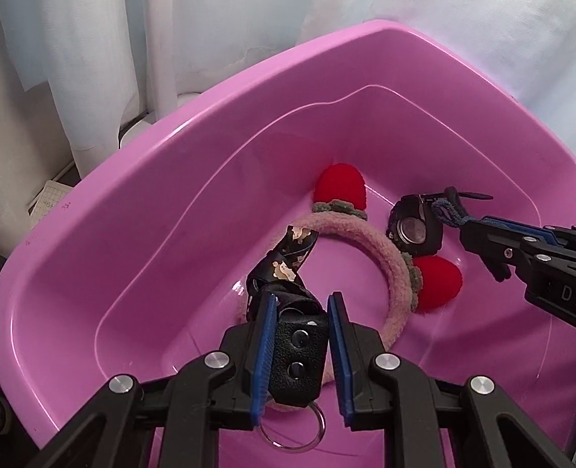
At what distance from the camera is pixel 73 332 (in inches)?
4.56

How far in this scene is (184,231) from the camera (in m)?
0.174

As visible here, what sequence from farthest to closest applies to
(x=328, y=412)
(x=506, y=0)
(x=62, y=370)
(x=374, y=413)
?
(x=328, y=412)
(x=506, y=0)
(x=62, y=370)
(x=374, y=413)

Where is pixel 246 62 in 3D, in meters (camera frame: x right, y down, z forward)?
(-0.056, -0.217, 0.355)

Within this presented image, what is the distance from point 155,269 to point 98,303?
0.042 meters

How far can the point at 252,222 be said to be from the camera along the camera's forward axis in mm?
254

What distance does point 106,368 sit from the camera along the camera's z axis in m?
0.134

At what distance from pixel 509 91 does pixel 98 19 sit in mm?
350

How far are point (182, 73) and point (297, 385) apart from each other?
331 mm

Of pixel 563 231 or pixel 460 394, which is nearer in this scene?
pixel 460 394

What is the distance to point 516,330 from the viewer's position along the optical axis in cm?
18.8

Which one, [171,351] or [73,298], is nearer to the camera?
[73,298]

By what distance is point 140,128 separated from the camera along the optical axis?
336 millimetres

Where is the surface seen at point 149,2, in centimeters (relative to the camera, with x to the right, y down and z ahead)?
(-12.3, -19.7, 19.6)

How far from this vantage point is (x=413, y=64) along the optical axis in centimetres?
23.8

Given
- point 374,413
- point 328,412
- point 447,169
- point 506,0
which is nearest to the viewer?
point 374,413

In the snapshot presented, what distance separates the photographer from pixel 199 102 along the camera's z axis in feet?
0.439

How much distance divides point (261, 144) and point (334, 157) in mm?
152

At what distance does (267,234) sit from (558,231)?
0.796 feet

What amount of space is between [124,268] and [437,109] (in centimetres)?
28.3

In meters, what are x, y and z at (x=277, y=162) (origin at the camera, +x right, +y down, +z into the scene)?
(-0.008, -0.052, 0.227)

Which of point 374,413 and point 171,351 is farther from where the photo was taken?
point 171,351

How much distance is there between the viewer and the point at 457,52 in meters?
0.215
